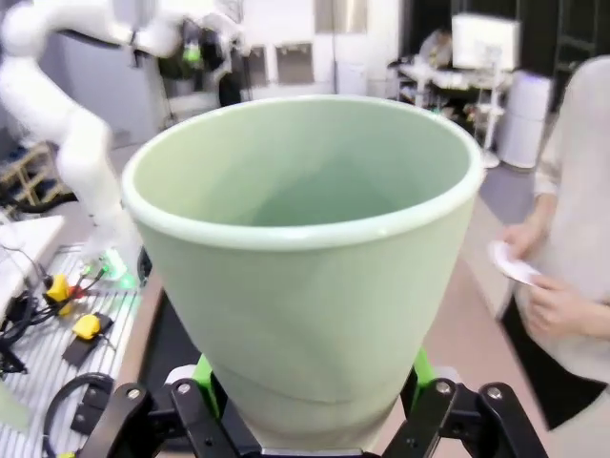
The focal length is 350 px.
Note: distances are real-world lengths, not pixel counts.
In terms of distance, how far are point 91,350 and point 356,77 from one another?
3.847 metres

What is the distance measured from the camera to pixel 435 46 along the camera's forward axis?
3.005 meters

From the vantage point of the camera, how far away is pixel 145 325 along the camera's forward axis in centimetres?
51.4

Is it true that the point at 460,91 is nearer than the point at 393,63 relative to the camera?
Yes

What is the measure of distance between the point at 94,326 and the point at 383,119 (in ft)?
2.557

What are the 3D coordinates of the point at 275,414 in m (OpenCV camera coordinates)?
(-0.009, 0.050, 0.092)

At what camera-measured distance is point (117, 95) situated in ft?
10.887

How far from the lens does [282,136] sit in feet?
0.361

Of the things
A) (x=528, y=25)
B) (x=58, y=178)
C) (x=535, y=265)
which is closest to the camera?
(x=535, y=265)

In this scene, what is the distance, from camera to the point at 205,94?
149.19 inches

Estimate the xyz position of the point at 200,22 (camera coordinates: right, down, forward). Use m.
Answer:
(-0.232, -0.481, 0.626)

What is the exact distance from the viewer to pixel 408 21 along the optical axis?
11.382ft

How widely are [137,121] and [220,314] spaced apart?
424.8 cm

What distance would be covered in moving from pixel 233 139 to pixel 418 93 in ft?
9.805

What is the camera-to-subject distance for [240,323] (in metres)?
0.066

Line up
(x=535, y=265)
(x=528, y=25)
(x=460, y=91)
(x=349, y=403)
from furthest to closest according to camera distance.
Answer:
(x=528, y=25) > (x=460, y=91) > (x=535, y=265) > (x=349, y=403)

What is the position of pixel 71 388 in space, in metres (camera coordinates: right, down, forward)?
(-0.488, 0.305, 0.555)

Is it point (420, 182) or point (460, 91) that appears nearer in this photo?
point (420, 182)

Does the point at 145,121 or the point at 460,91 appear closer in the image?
the point at 460,91

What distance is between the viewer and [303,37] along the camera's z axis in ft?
11.381

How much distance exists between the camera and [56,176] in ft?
9.163

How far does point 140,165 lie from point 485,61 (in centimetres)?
301.4

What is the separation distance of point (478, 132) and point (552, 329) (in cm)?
283.5
